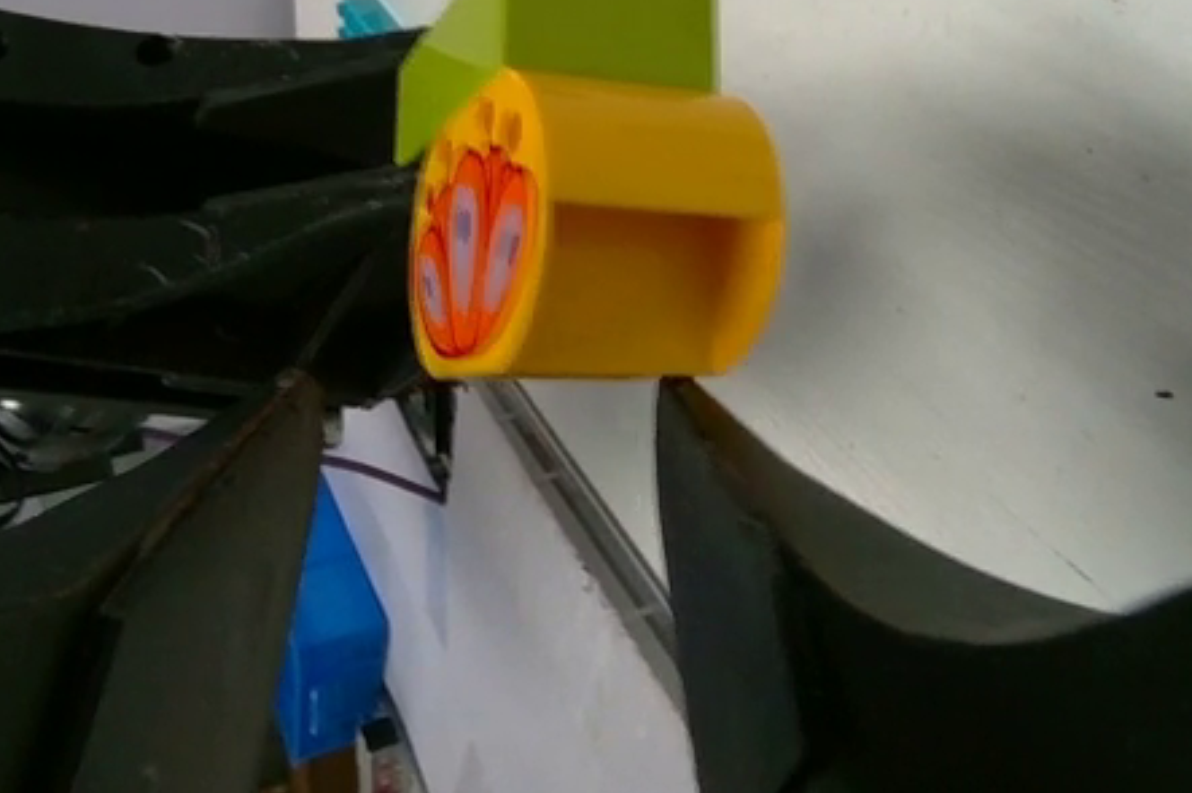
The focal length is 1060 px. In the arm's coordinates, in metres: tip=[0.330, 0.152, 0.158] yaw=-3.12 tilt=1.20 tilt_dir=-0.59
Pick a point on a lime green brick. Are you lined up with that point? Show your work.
Lime green brick: at (552, 4)
Where the gripper would land, going straight down: (1165, 260)
Error right in the image ≈ 0.001 m
Error up in the image ≈ 0.053 m
Image right, in the arm's axes = (cos(yaw), sin(yaw)) = (cos(-3.12), sin(-3.12)) = (-1.000, -0.022)
Image up, in the arm's axes = (-sin(yaw), cos(yaw)) = (0.022, -1.000)
Move = error right × image right + error up × image up = 0.001 × (-1.000, -0.022) + 0.053 × (0.022, -1.000) = (0.000, -0.053) m
Goal = tip + move = (0.330, 0.152) + (0.000, -0.053) = (0.330, 0.099) m
Distance to move = √(0.000² + (-0.053)²) = 0.053 m
Lined up (within 0.02 m)? 0.053 ≥ 0.02, so no
